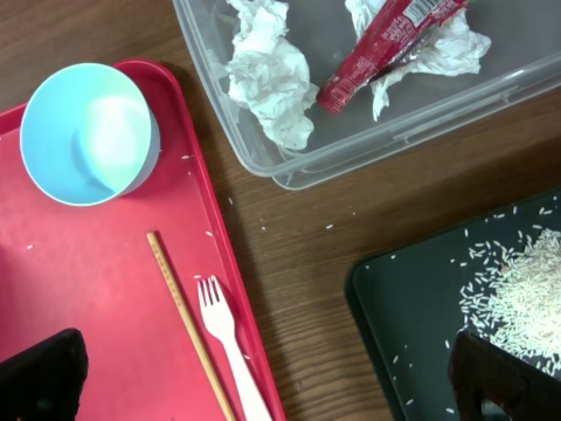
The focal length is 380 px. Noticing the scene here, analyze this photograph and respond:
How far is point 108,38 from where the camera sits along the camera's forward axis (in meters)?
0.36

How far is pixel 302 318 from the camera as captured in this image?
0.33m

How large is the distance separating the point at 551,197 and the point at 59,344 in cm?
35.2

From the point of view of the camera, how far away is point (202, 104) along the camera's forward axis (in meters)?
0.34

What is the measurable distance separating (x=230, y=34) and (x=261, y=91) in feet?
0.28

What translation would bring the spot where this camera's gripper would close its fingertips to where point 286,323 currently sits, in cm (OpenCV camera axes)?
(0.9, 6.3, 23.5)

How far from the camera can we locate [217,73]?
0.30 metres

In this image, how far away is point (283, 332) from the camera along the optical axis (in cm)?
33.0

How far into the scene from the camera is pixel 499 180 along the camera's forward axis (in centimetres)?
31.5

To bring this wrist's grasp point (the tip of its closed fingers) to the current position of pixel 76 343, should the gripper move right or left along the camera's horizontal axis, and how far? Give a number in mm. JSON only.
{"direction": "left", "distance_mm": 46}

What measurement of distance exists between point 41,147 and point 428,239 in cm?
33.9

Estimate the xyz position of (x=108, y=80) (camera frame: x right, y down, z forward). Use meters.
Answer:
(-0.149, -0.113, 0.321)

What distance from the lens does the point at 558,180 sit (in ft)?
1.02

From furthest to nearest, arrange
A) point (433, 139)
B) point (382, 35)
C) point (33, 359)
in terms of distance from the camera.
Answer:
point (433, 139) > point (382, 35) > point (33, 359)

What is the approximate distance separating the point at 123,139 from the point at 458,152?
0.975 feet

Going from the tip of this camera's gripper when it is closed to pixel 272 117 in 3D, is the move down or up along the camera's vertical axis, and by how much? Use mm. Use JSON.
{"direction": "up", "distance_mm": 106}

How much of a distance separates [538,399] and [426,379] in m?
0.28

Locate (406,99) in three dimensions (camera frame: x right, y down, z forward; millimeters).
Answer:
(106, -93, 322)

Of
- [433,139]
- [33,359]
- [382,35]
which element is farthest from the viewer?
[433,139]

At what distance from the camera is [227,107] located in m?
0.30

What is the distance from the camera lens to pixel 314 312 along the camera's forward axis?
0.33m

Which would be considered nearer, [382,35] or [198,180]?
[382,35]

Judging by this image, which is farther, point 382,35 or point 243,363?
point 243,363

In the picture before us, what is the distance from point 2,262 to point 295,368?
30.1 cm

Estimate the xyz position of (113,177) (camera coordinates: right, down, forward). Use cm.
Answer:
(-15.6, -3.1, 34.9)

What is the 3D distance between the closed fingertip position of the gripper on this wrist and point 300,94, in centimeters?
23.5
